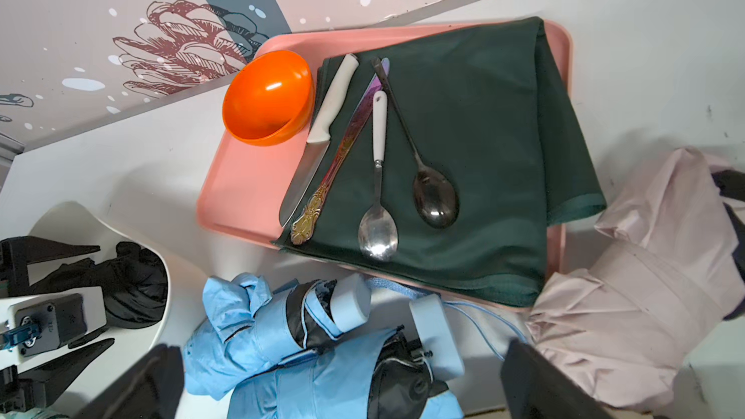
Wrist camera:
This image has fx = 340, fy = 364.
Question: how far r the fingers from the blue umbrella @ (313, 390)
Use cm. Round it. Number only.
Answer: 18

